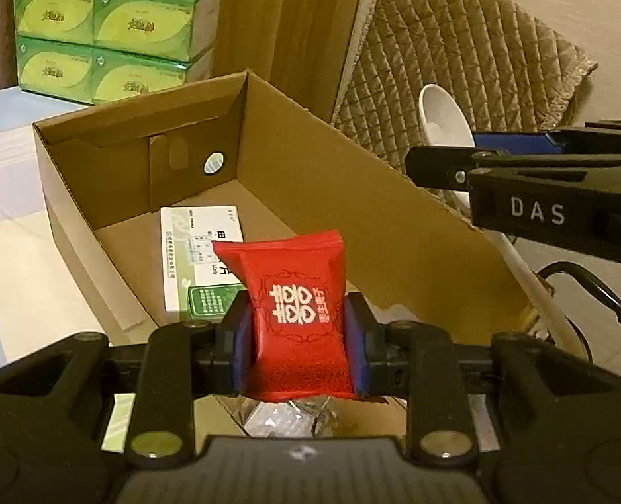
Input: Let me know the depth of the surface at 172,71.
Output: It's about 537 millimeters away.
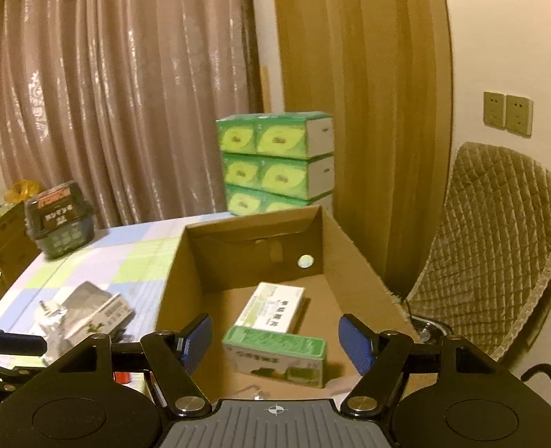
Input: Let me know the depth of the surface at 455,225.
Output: It's about 692 millimeters away.
